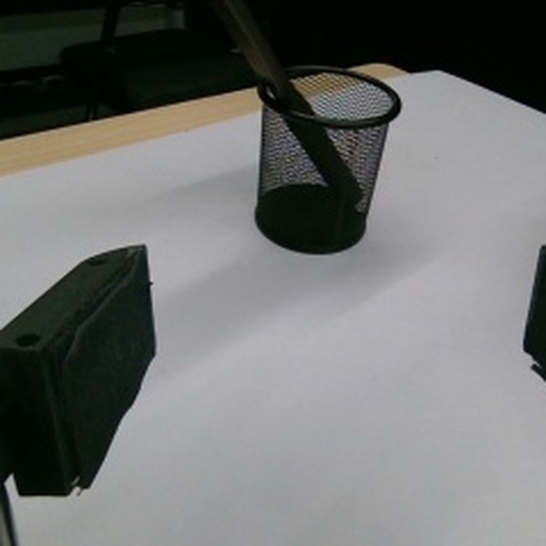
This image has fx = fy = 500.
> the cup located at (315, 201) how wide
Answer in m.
About 0.076 metres.
